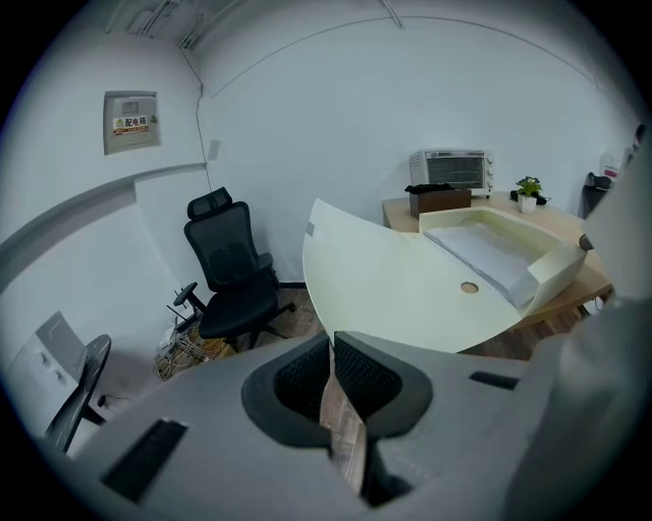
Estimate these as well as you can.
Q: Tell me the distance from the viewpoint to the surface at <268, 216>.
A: 1.248 m
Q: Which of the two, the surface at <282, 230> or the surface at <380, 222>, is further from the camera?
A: the surface at <282, 230>
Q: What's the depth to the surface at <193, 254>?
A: 0.992 m
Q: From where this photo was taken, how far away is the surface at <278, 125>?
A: 0.870 m
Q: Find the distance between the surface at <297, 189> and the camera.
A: 1.085 m
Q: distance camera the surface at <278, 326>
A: 1.170 m
